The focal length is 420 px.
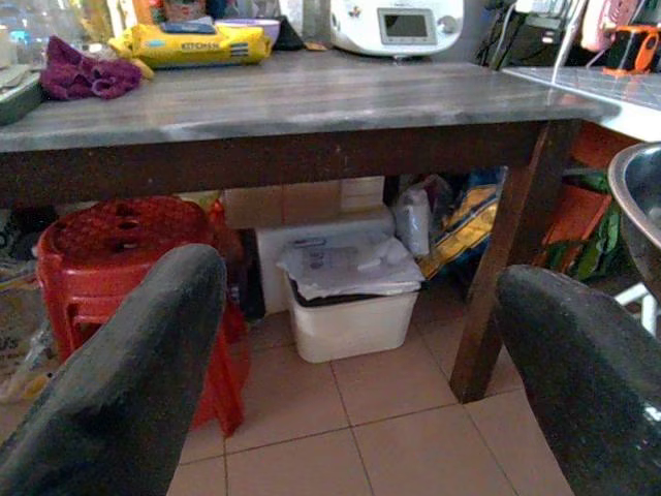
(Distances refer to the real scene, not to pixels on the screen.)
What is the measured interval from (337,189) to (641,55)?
703 mm

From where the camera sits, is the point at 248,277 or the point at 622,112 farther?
the point at 248,277

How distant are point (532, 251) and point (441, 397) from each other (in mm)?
455

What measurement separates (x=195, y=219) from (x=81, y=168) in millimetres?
317

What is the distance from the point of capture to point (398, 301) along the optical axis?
1011 mm

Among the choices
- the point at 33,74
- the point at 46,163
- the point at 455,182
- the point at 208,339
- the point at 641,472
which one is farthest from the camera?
the point at 455,182

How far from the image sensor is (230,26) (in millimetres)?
784

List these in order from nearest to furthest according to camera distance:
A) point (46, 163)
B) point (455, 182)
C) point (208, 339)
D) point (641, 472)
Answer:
point (641, 472), point (208, 339), point (46, 163), point (455, 182)

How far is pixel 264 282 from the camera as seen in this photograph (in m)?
1.175

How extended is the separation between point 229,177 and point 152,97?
16.0 cm

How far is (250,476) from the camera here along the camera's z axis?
2.802 ft

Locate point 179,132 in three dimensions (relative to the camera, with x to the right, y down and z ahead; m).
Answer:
(-0.169, -0.124, 0.459)

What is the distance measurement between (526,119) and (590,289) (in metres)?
0.554

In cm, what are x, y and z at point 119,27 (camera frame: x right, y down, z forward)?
(-43.9, -45.0, 86.0)

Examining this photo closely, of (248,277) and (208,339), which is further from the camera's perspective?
(248,277)

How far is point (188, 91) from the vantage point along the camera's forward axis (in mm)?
595

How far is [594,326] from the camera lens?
0.236 ft

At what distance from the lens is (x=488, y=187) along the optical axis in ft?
3.356

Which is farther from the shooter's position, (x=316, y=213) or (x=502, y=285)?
(x=316, y=213)

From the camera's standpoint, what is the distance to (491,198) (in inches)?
38.83

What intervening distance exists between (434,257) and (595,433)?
110.1 centimetres

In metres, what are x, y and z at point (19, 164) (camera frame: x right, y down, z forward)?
(-0.351, -0.092, 0.469)

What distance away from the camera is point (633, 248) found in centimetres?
15.4
